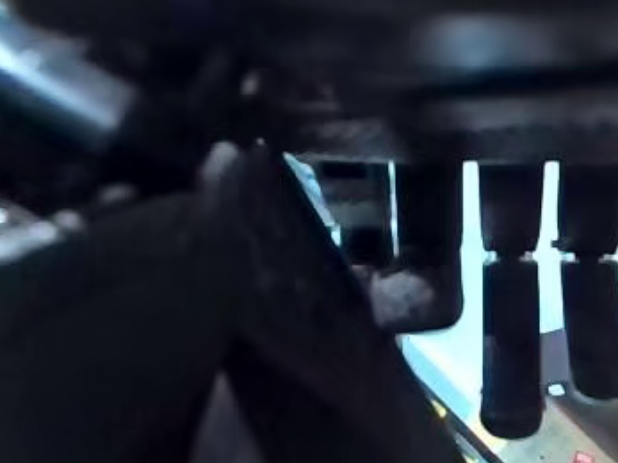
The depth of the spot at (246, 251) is 6.3 cm.
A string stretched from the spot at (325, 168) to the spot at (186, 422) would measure 6.3 cm.
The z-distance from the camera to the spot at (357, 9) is 5.1 cm.
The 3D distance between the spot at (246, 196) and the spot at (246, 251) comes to 0.7 cm.
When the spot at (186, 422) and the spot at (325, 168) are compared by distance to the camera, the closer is the spot at (186, 422).
